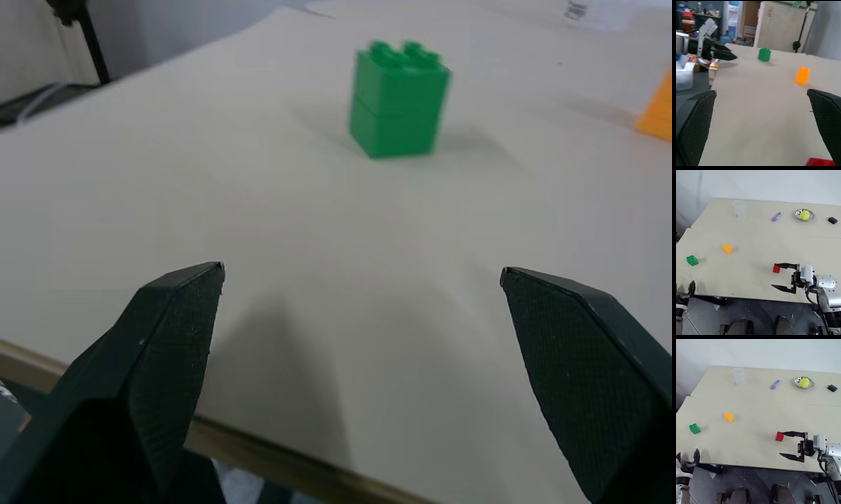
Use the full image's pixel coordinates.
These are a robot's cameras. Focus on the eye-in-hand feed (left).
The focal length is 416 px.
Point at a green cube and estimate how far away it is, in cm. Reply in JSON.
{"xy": [399, 101], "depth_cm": 18.2}
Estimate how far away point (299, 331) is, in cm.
11.4
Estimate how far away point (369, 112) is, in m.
0.191
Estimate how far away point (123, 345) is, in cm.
6.2
